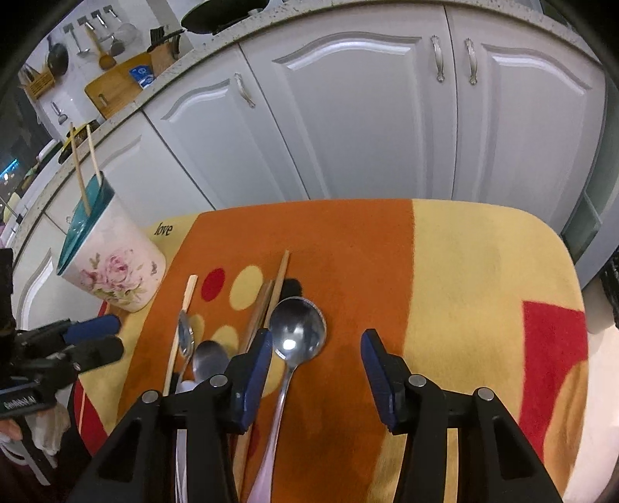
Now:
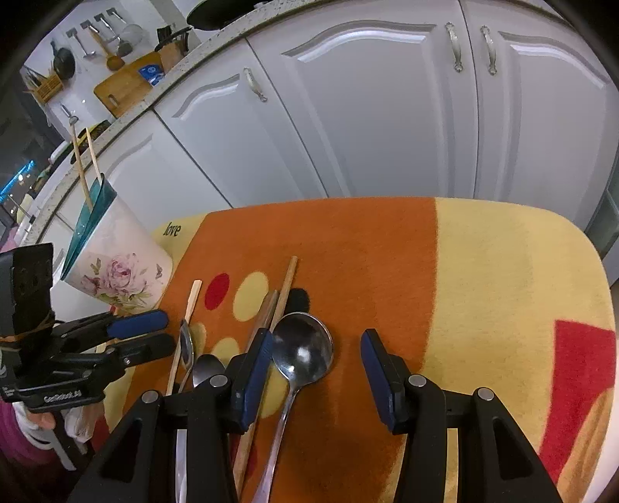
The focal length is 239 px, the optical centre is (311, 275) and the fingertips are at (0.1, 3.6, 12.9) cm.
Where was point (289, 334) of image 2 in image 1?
[285, 316]
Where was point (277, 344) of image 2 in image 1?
[274, 329]
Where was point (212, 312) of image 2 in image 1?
[209, 303]
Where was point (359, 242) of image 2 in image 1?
[346, 238]
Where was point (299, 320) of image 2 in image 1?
[293, 303]
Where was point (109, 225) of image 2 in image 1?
[108, 221]
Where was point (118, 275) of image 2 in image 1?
[116, 270]
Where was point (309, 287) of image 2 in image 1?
[301, 277]
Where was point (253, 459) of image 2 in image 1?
[255, 438]
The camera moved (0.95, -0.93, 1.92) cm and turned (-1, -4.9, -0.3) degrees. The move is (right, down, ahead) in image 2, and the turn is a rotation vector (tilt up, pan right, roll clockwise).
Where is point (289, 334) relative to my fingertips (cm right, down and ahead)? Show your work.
Same point in image 1: (285, 316)
Lens distortion: small
Without the rotation = (285, 316) rotated by (1, 4.9, 0.3) degrees = (305, 311)
Shift in y = 311 − 334 = -23 px
Pixels from centre = 311 − 275 = 36 px
Depth = (focal length × move down − pixels from centre × move ahead) / shift = (239 × (-0.93) − 36 × 1.92) / (-23) = (-222.27 − 69.12) / (-23) = -291.39 / (-23) = 12.7 cm
Right of the camera = (x − centre x) × depth / focal length = (289 − 311) × 12.7 / 239 = -1.2 cm
Down from the camera = (y − centre y) × depth / focal length = (334 − 275) × 12.7 / 239 = 3.1 cm
Offset = (right, down, depth) − fingertips = (-1.2, 3.1, 12.7) − (0.1, 3.6, 12.9) = (-1.3, -0.5, -0.2) cm
Is that point where the fingertips would close? yes
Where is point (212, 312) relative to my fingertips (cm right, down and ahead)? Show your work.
Same point in image 1: (209, 303)
Lens distortion: small
Without the rotation = (209, 303) rotated by (1, 4.9, 0.3) degrees = (232, 297)
Shift in x = 232 − 212 = 20 px
Pixels from centre = 232 − 311 = -79 px
Depth = (focal length × move right − pixels from centre × move ahead) / shift = (239 × 0.95 − (-79) × 1.92) / 20 = (227.05 − (-151.68)) / 20 = 378.73 / 20 = 18.9 cm
Right of the camera ≈ -8.4 cm
Down from the camera ≈ 3.2 cm
Offset = (right, down, depth) − fingertips = (-8.4, 3.2, 18.9) − (0.1, 3.6, 12.9) = (-8.5, -0.4, 6.0) cm
Is that point where the fingertips would close? no
